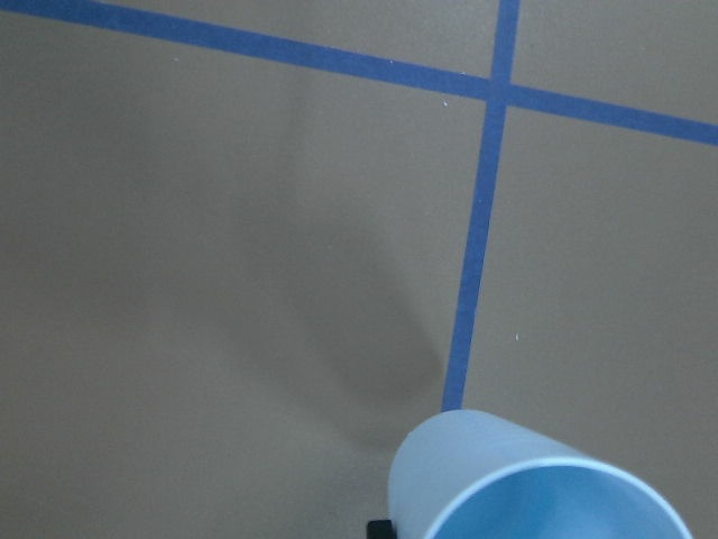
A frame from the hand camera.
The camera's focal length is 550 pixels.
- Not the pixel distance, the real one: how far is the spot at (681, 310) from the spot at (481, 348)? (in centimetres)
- Approx. 10.7 cm
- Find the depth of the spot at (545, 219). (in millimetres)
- Approx. 259 mm
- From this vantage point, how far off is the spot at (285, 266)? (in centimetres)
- Approx. 23.8 cm
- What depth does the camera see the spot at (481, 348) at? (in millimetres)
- Approx. 259 mm
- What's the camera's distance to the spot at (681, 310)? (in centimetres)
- Approx. 27.8 cm
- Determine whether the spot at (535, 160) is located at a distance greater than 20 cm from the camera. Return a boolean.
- True
